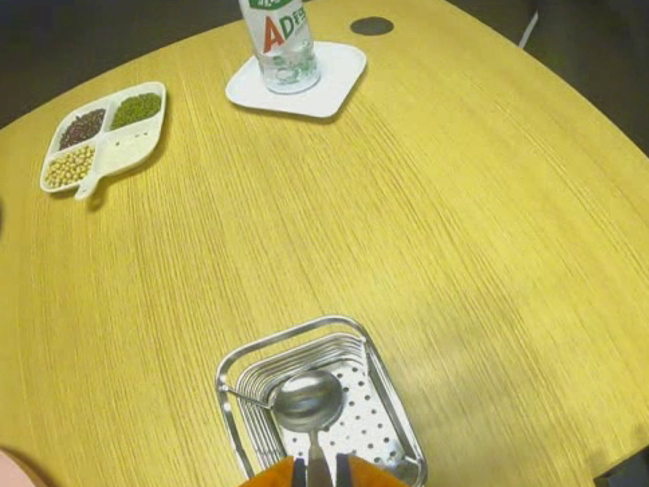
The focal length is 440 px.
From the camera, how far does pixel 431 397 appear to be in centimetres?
26.5

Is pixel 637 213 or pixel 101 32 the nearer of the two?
pixel 637 213

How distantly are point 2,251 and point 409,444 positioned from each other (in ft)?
1.610

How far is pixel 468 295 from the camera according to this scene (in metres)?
0.304

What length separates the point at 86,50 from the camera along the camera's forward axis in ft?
1.801

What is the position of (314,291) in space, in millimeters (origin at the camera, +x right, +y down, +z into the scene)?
(-7, 41, 326)

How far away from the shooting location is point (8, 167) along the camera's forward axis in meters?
0.516

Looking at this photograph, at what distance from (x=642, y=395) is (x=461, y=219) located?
0.698 ft

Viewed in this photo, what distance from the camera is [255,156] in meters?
0.421

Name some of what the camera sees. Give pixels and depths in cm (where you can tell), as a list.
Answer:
- wire cutlery holder (258, 370)
- divided snack tray (106, 137): 46.6 cm
- silver spoon (307, 401): 25.6 cm
- wooden table (498, 234): 33.0 cm
- bottle (272, 16): 38.7 cm

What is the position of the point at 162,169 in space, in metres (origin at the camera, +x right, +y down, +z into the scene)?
(-0.168, -0.092, 0.435)

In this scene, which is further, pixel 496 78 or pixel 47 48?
pixel 47 48

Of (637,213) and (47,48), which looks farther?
(47,48)

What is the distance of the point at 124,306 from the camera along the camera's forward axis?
346mm

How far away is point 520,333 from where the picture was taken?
281mm

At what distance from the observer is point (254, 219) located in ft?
1.231

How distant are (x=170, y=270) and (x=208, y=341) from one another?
8.6 cm

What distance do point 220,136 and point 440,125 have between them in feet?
0.741
